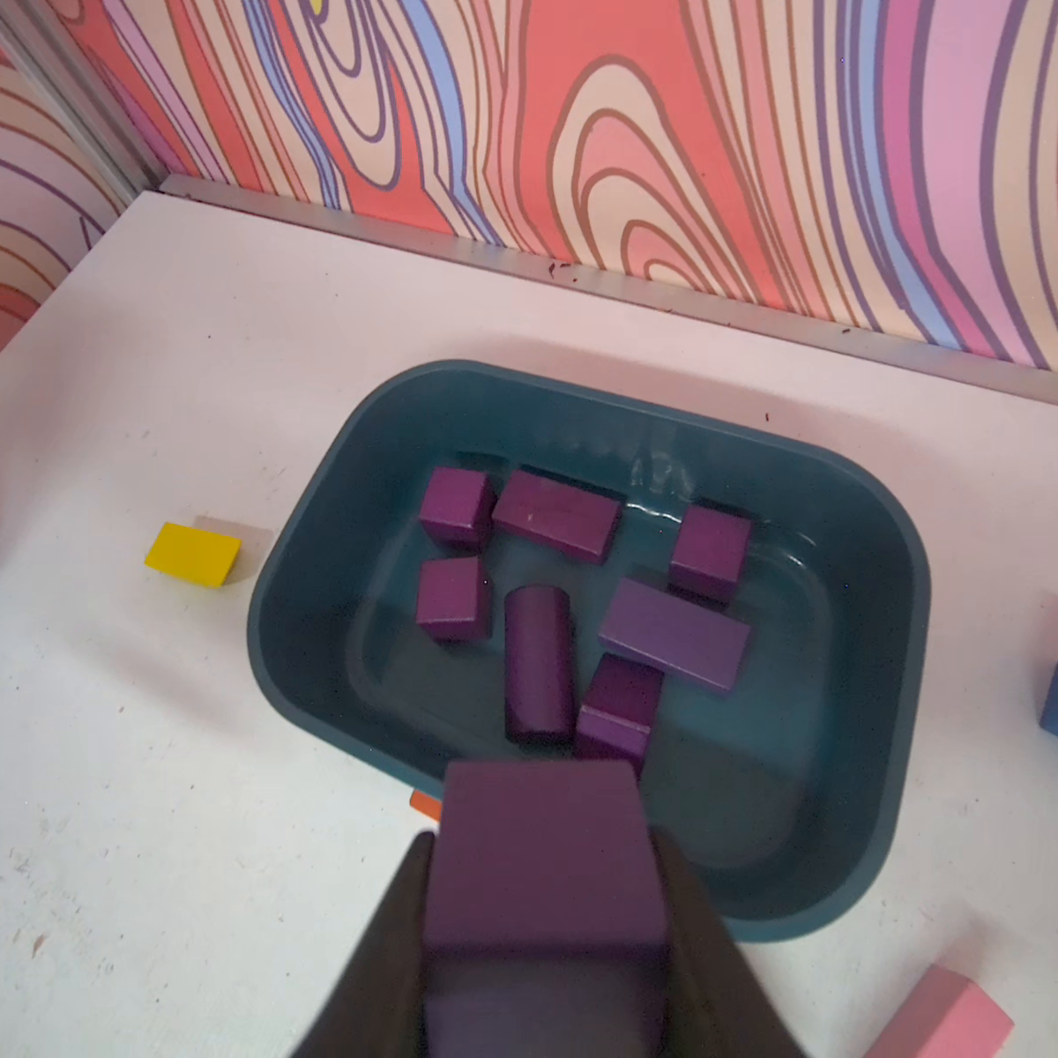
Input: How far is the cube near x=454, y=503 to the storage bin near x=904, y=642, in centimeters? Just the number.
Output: 19.5
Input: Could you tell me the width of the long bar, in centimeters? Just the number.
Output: 3.1
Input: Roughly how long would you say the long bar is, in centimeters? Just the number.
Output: 6.0
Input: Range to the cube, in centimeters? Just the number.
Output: 29.2
